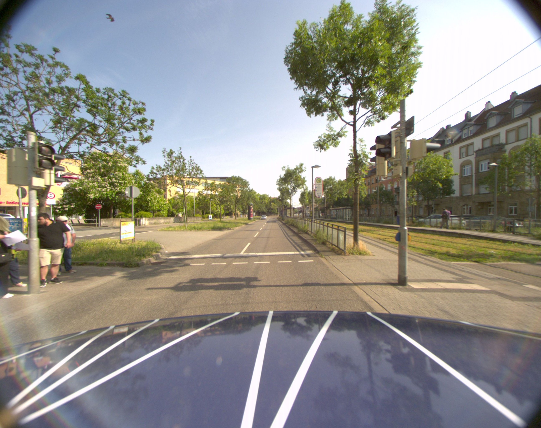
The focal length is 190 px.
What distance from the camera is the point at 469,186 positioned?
33.8 meters

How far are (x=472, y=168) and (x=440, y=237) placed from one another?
32.5m

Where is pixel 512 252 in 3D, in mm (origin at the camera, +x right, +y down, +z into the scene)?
(10205, 1523, 8034)

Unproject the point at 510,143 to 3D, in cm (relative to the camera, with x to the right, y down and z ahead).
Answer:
(3490, -1057, 2781)

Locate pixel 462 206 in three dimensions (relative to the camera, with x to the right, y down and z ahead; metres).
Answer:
(35.36, -1.79, 35.12)

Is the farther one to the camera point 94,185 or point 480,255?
point 94,185

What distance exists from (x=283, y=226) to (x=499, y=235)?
17.7 m

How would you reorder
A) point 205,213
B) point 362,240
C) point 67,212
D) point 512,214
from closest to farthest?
point 362,240
point 67,212
point 512,214
point 205,213

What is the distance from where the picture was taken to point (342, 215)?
4072cm

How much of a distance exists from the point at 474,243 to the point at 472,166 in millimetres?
34591

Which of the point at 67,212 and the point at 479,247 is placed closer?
the point at 479,247

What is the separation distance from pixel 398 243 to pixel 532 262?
22.3ft

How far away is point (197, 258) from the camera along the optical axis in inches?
308

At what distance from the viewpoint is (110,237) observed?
1300cm

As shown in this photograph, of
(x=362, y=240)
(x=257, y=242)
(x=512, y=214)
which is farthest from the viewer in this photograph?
(x=512, y=214)

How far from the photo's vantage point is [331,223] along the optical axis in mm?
32097

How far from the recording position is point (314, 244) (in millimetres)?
9278

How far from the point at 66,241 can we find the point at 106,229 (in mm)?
16597

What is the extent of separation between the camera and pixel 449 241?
1118 centimetres

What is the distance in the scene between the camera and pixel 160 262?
24.0ft

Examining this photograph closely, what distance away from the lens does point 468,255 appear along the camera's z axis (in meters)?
7.80

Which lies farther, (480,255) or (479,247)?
(479,247)

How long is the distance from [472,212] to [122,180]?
5400 cm
